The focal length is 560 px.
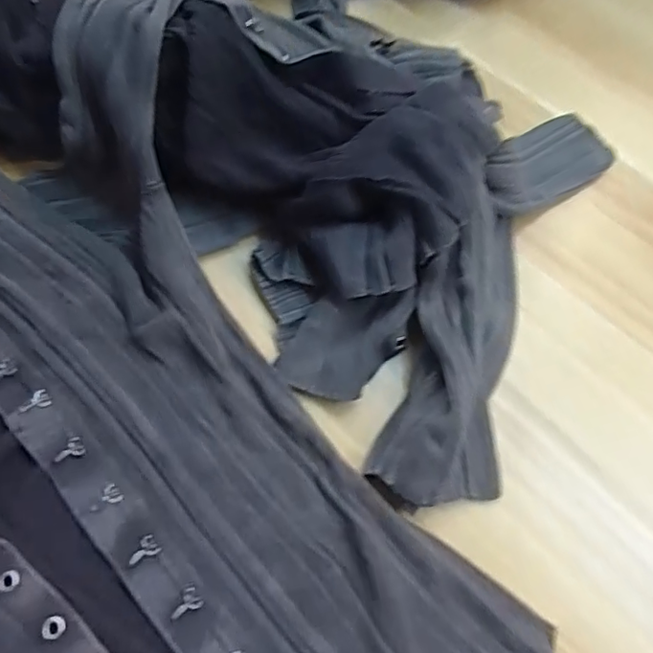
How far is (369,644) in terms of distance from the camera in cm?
34.1

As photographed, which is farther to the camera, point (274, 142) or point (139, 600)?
point (274, 142)

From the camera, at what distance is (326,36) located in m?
0.39

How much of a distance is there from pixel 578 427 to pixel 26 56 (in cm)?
45.3

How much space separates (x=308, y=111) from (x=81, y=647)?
34.5 centimetres

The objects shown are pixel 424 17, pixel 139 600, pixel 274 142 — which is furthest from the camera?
pixel 424 17

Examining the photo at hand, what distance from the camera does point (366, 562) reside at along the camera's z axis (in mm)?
351

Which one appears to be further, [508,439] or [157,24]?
[508,439]

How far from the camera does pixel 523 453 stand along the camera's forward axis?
0.40m

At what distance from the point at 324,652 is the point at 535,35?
526 mm

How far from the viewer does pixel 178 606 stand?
33.8cm

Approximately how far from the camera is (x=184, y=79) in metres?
0.35

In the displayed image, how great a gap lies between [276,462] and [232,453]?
2.8 centimetres

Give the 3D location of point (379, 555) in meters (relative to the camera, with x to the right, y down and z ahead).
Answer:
(0.029, 0.128, 0.352)

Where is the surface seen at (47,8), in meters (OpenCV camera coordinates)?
(-0.193, -0.219, 0.347)

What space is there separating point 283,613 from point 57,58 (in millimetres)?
364

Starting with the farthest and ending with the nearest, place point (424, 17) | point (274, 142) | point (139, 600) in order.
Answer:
point (424, 17)
point (274, 142)
point (139, 600)

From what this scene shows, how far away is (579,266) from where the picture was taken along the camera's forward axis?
0.45 meters

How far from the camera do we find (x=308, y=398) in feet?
1.26

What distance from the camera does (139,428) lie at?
361 mm

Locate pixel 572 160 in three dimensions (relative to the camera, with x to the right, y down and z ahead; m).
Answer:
(0.203, -0.141, 0.469)

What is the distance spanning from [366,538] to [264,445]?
80 millimetres
